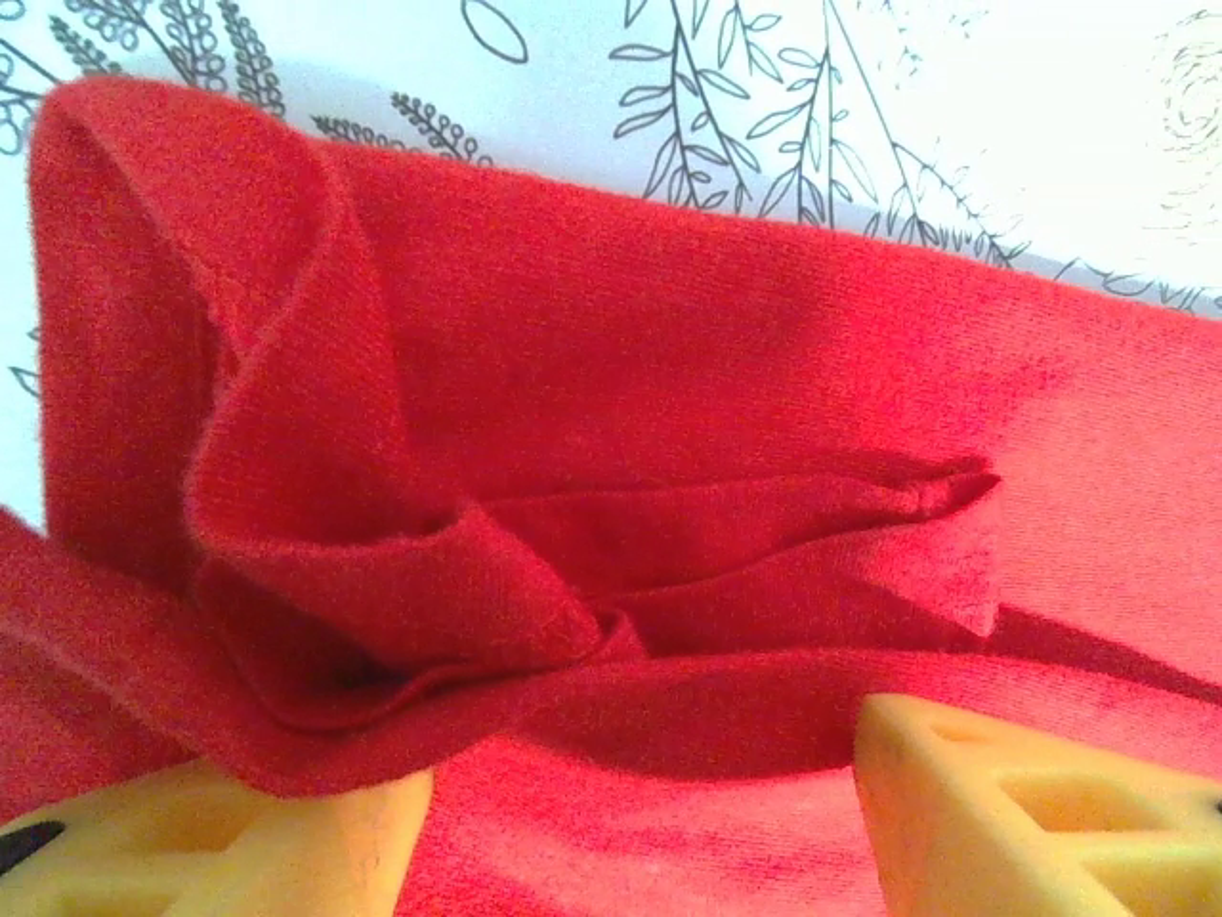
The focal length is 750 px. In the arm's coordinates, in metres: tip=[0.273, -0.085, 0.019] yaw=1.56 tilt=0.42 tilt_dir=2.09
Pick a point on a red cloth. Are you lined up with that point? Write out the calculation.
Red cloth: at (566, 488)
Spot straight below the gripper: (616, 708)
Error right in the picture ~ -0.004 m
Error up in the picture ~ 0.030 m
Picture right, in the arm's axes = (cos(yaw), sin(yaw)) = (cos(1.56), sin(1.56)) = (0.011, 1.000)
Picture up, in the arm's axes = (-sin(yaw), cos(yaw)) = (-1.000, 0.011)
Move = error right * picture right + error up * picture up = -0.004 * (0.011, 1.000) + 0.030 * (-1.000, 0.011) = (-0.030, -0.004) m
Goal = tip + move = (0.273, -0.085) + (-0.030, -0.004) = (0.243, -0.089) m
Length of the move = sqrt((-0.030)**2 + (-0.004)**2) = 0.030 m
Lined up (within 0.02 m)? 0.030 >= 0.02, so no
